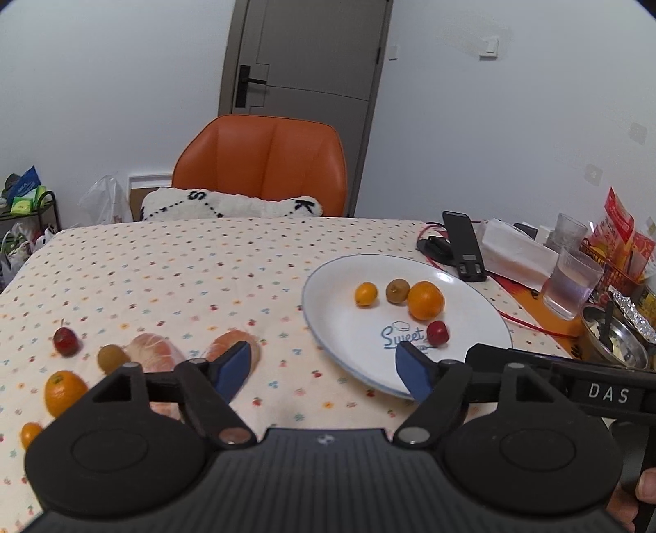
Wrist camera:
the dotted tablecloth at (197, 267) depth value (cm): 34.7
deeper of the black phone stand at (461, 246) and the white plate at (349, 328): black phone stand
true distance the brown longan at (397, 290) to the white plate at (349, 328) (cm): 7.2
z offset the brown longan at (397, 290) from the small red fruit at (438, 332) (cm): 4.9
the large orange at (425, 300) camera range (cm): 29.2
